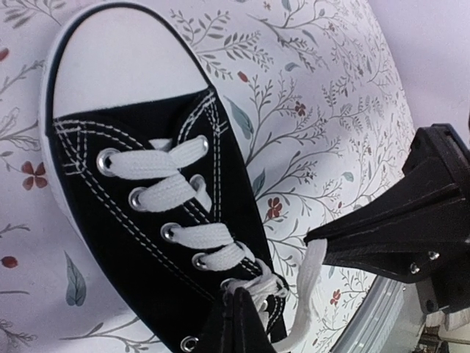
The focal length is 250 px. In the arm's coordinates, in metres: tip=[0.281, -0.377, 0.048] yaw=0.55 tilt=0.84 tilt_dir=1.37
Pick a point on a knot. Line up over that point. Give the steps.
Knot: pixel (257, 289)
Where the gripper would land: (185, 275)
Error right in the image ≈ 0.005 m
Error up in the image ≈ 0.005 m (measured parallel to the ground, though from here the point appears below the landing spot)
Image right, in the arm's axes = (cos(yaw), sin(yaw)) = (cos(0.55), sin(0.55)) = (0.853, 0.523)
Image up, in the arm's axes = (-sin(yaw), cos(yaw)) = (-0.523, 0.853)
Move = error right × image right + error up × image up = 0.005 × (0.853, 0.523) + 0.005 × (-0.523, 0.853) = (0.002, 0.007) m
Target = tip + move = (0.281, -0.377) + (0.002, 0.007) = (0.283, -0.370) m
Length of the move = √(0.002² + 0.007²) = 0.007 m
Lined up to begin with (within 0.02 m)? 0.007 < 0.02, so yes
